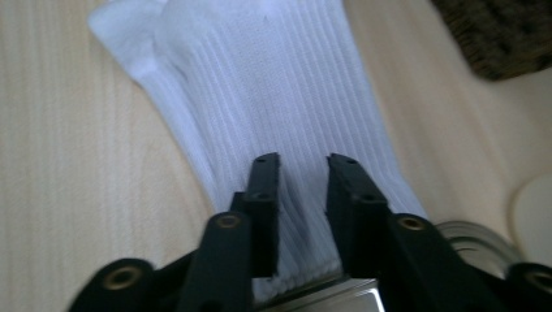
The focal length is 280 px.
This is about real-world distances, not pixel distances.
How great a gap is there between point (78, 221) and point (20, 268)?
0.95 inches

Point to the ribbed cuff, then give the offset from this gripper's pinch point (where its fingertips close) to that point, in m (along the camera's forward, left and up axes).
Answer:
(274, 83), offset (-0.005, 0.009, 0.034)

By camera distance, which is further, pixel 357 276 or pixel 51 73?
pixel 51 73

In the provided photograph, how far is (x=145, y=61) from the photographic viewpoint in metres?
0.129

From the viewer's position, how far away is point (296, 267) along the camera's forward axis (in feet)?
0.304

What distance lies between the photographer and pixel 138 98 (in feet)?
0.421

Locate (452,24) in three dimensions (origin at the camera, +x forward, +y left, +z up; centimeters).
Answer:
(15.1, -9.5, 7.1)

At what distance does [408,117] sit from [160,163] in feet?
0.385

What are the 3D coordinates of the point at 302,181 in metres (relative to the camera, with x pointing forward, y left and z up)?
(0.100, -0.010, -0.009)

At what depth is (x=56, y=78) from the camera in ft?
0.419

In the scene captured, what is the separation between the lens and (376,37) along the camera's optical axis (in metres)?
0.151

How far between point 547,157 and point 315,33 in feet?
0.431

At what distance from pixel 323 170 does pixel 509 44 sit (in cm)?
10.9

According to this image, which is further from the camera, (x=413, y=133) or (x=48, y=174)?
(x=413, y=133)

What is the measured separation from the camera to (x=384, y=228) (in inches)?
2.68

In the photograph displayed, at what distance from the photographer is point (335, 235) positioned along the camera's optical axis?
8.3 centimetres

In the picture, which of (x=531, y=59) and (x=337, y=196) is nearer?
(x=337, y=196)

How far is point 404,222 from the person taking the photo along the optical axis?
0.219 feet
